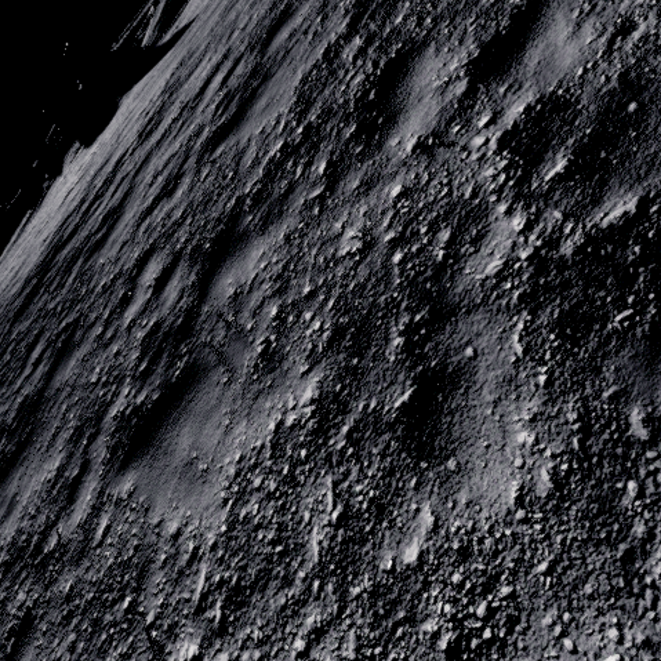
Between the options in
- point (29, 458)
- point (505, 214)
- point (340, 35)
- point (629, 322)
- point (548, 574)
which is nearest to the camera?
point (548, 574)

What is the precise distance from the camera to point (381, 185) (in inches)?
118

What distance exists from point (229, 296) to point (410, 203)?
6.23ft

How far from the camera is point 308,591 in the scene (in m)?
2.12

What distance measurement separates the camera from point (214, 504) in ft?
9.45

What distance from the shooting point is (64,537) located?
428 cm

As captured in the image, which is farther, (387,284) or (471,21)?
(471,21)

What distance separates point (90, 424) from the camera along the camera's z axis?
5.01 metres

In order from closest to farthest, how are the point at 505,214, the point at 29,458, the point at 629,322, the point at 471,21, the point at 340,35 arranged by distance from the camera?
1. the point at 629,322
2. the point at 505,214
3. the point at 471,21
4. the point at 340,35
5. the point at 29,458

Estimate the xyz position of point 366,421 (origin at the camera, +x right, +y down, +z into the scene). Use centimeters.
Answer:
(19, 47, 228)

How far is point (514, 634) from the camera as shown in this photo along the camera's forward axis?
1475 millimetres

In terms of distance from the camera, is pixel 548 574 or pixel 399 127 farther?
pixel 399 127

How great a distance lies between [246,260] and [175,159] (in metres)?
4.28

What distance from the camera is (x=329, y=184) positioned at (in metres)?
3.50

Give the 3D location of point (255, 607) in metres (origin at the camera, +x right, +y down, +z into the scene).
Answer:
(-0.38, 1.42, 2.31)

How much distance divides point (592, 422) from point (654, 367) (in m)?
0.28

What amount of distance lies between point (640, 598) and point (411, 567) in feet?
2.63

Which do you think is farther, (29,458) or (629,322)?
(29,458)

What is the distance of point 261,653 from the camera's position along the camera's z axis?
218 centimetres

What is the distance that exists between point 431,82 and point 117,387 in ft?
14.0

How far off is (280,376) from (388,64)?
108 inches

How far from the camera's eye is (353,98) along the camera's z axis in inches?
149

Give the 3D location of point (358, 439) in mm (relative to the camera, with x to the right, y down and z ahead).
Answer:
(144, 556, 2268)
